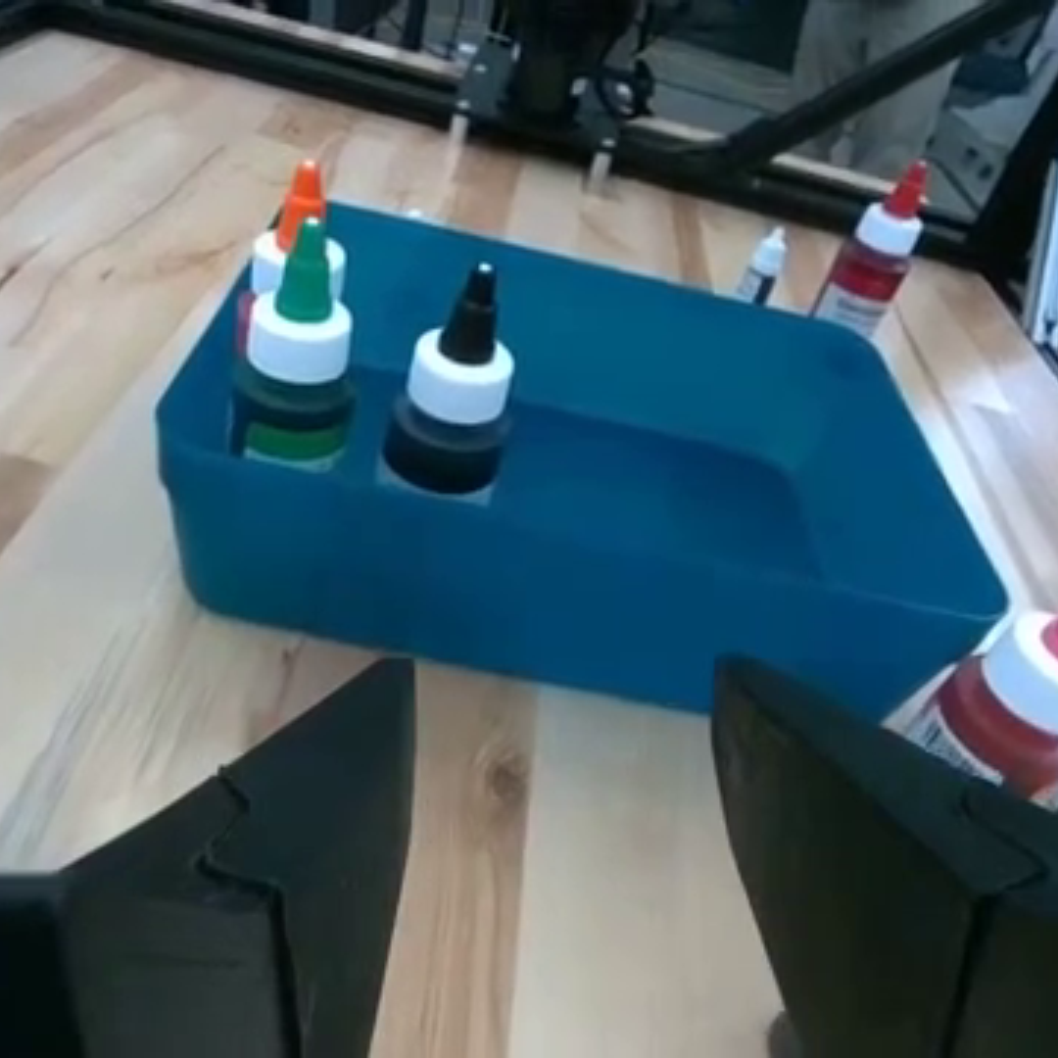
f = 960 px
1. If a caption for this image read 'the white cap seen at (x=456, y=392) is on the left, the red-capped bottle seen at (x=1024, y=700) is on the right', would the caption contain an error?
no
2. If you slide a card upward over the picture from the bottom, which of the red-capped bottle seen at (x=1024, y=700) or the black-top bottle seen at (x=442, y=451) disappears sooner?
the red-capped bottle
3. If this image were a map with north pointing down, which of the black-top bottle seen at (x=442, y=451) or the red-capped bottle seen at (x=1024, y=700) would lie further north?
the red-capped bottle
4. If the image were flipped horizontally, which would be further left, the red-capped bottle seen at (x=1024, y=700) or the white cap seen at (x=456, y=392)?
the red-capped bottle
